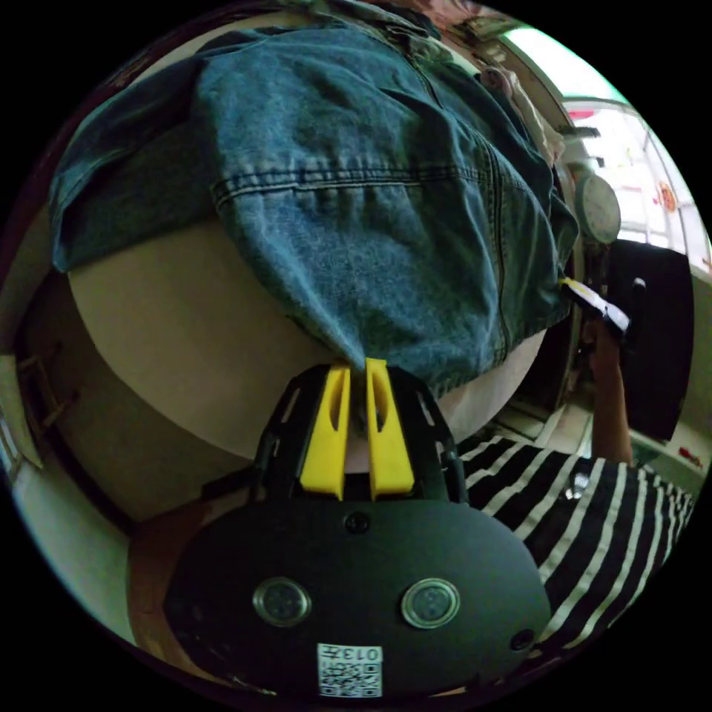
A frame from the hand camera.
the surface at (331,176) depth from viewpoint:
8.9 cm
